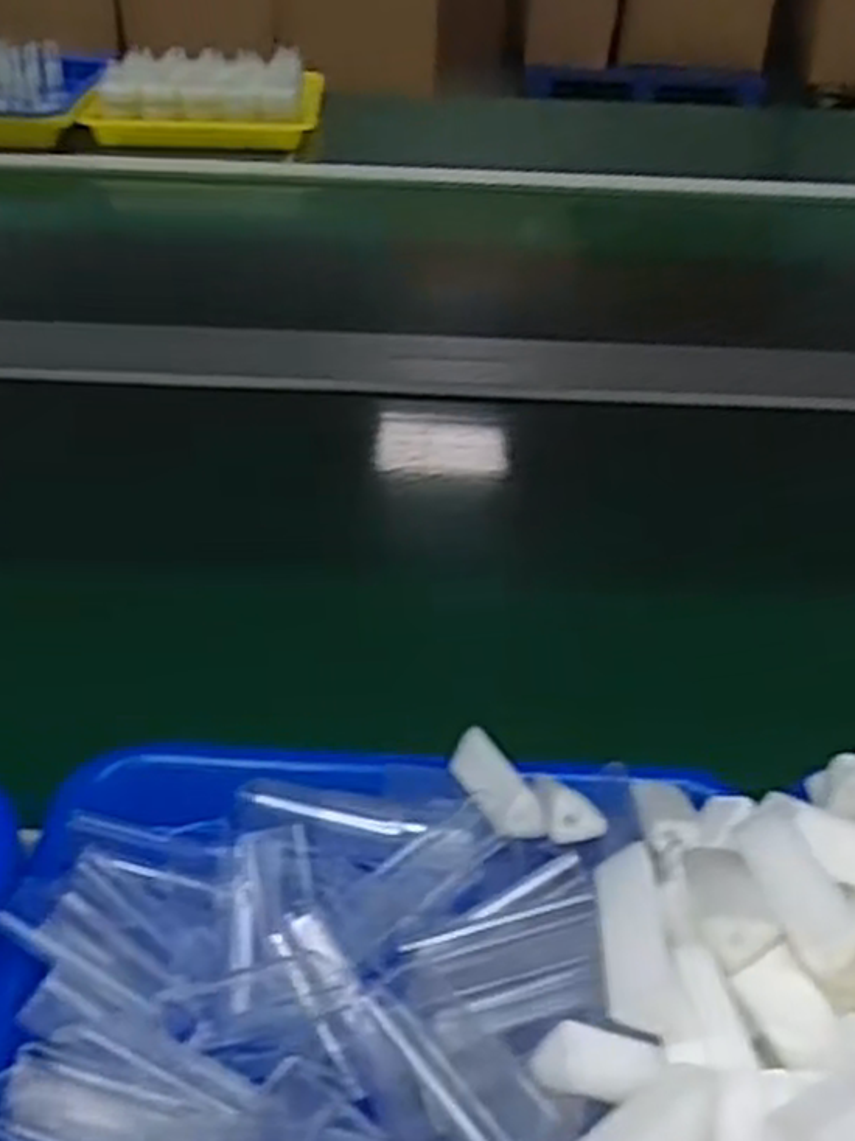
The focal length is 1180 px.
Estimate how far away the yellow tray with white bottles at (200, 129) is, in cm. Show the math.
Opposite edges: (76, 123), (324, 95)
True span ≈ 28.2 cm
Apparent span = √((324 - 76)² + (123 - 95)²) = 250 px
Distance from the camera = focal length × true span / apparent span = 1180 × 28.2 / 250 = 133.1 cm
